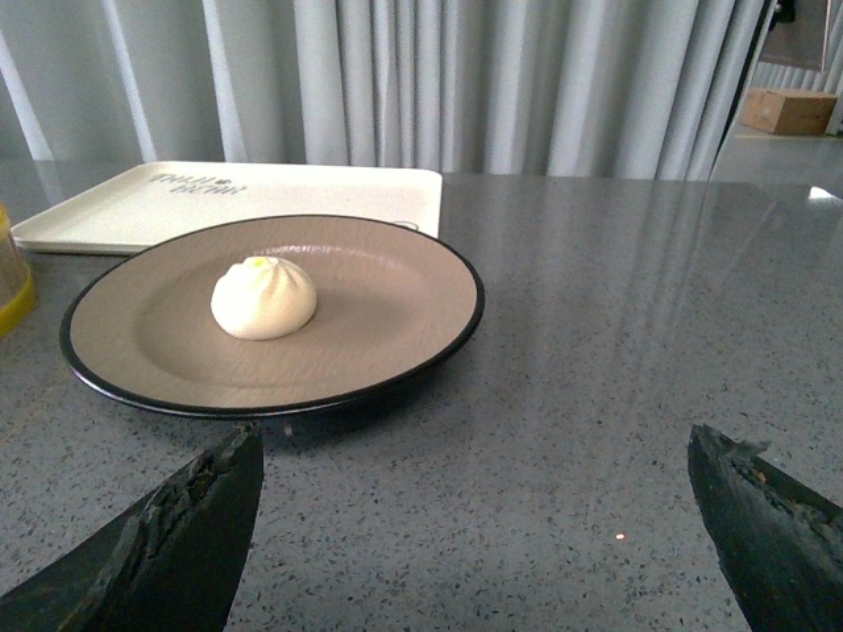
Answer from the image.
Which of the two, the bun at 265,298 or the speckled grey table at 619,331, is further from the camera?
the speckled grey table
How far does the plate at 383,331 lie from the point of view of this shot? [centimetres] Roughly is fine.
about 31 centimetres
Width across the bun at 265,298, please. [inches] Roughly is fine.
about 2 inches
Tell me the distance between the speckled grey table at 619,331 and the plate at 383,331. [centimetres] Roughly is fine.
about 17 centimetres
